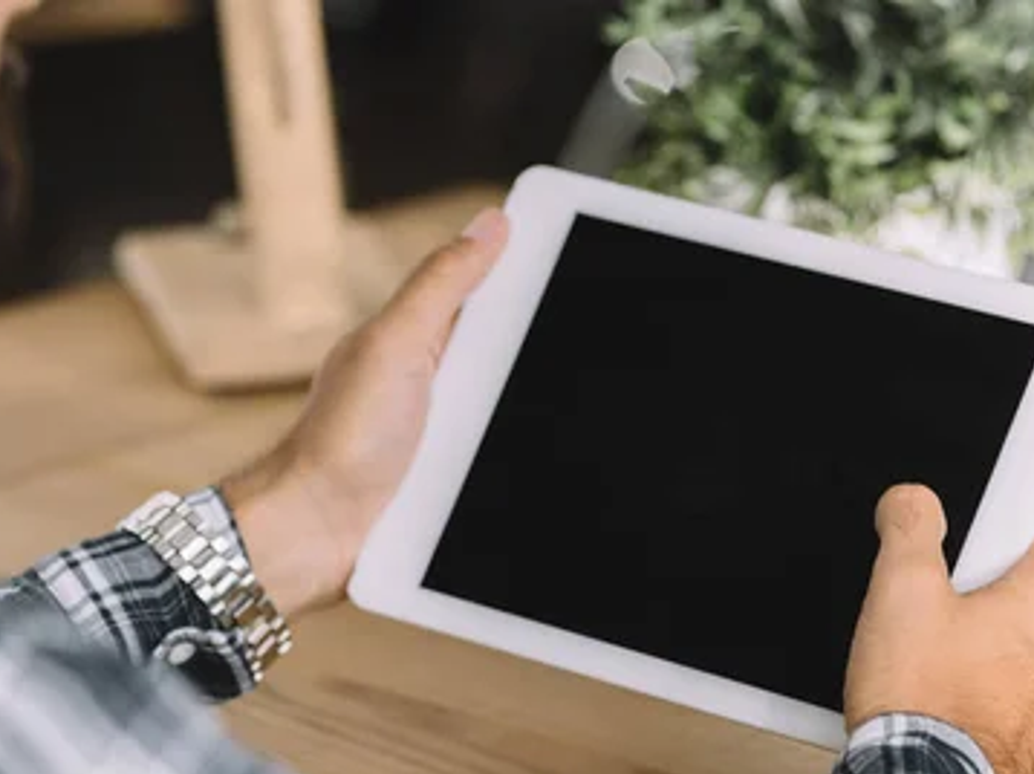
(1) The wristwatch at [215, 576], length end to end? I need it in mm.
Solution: 71 millimetres.
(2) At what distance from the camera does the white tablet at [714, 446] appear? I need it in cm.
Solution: 110.8 centimetres.
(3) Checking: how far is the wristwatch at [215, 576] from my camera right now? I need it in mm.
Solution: 1184 millimetres.
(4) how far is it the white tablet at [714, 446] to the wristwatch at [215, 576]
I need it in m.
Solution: 0.196 metres.
